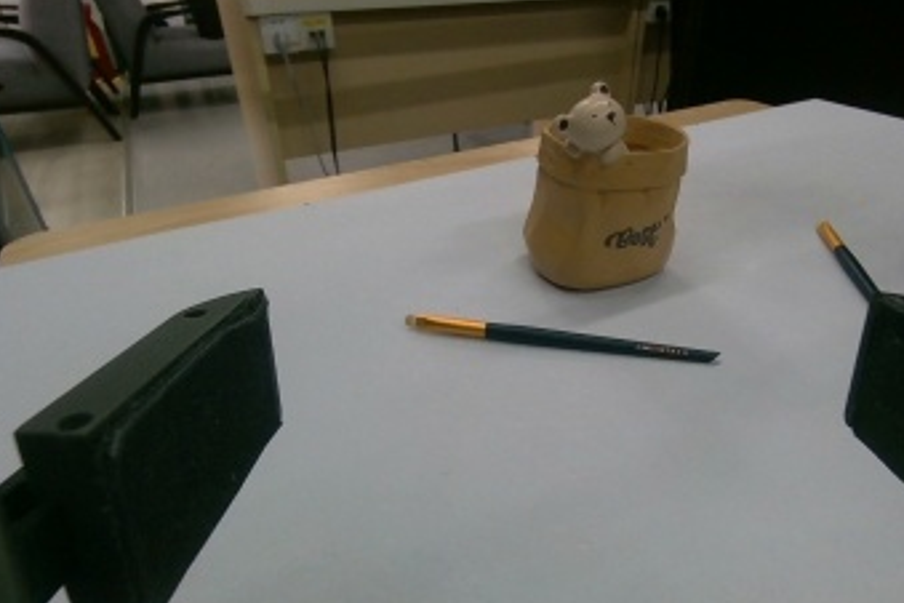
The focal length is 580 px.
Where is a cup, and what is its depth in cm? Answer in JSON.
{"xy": [606, 204], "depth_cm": 28.9}
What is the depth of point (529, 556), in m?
0.186
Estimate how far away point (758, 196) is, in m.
0.435
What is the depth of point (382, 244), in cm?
36.8
